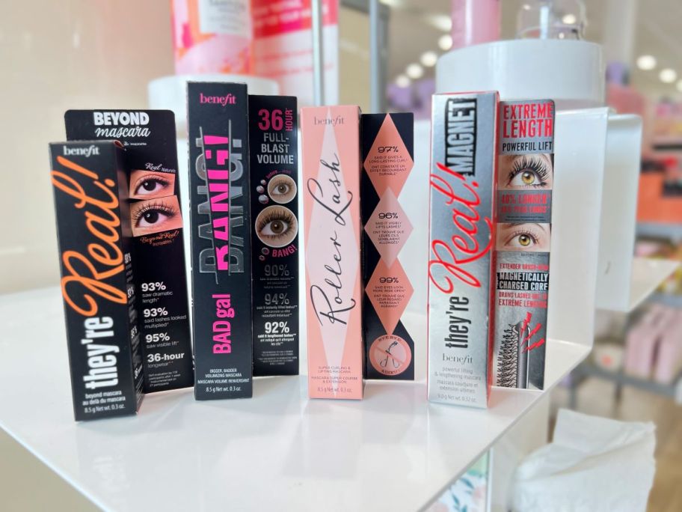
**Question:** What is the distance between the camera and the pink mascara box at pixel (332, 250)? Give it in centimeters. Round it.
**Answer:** 33 centimeters, roughly.

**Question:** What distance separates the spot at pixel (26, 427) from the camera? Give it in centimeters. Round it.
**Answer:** Maybe 31 centimeters.

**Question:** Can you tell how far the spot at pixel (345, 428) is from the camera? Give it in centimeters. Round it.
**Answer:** Approximately 31 centimeters.

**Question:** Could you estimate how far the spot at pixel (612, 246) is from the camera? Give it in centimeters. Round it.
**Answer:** Approximately 45 centimeters.

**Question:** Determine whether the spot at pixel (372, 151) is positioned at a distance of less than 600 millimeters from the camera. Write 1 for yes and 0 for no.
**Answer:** 1

